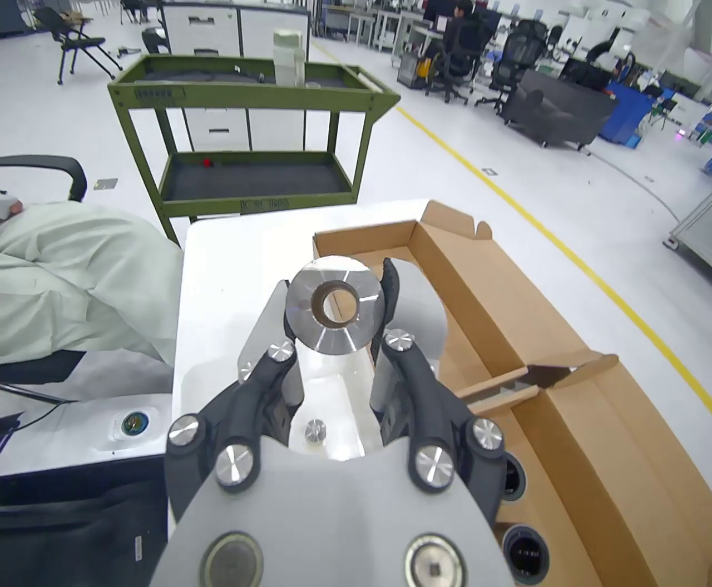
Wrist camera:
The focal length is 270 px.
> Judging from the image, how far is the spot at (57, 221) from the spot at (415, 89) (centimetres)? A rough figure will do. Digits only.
458
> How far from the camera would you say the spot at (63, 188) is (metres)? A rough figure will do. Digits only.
1.46
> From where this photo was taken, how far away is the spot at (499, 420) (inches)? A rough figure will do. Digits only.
14
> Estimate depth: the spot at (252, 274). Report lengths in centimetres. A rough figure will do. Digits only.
49
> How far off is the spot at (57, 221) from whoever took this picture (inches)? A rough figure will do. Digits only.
17
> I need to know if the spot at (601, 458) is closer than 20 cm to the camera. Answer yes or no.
No.
